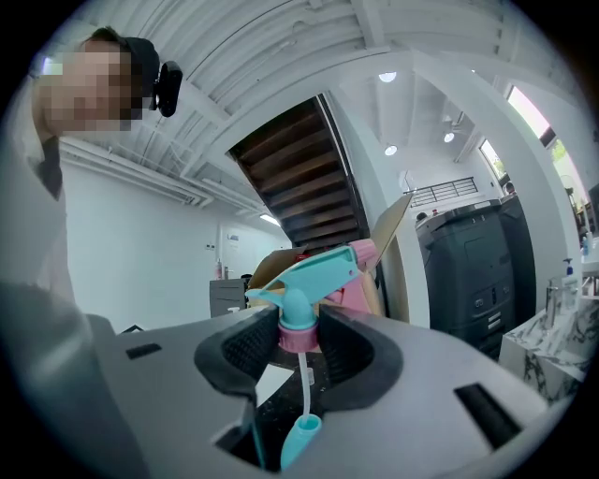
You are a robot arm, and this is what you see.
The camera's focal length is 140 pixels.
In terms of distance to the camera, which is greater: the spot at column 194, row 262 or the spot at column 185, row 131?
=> The more distant is the spot at column 194, row 262.
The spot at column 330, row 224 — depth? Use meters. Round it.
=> That's 2.3m.
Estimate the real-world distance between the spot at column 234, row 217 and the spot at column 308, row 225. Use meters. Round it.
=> Roughly 1.9m.
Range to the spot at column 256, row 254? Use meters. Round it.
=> Maybe 3.5m.
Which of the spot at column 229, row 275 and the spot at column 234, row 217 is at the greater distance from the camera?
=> That would be the spot at column 234, row 217.
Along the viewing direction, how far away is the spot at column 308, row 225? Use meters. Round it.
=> It's 2.3m away.
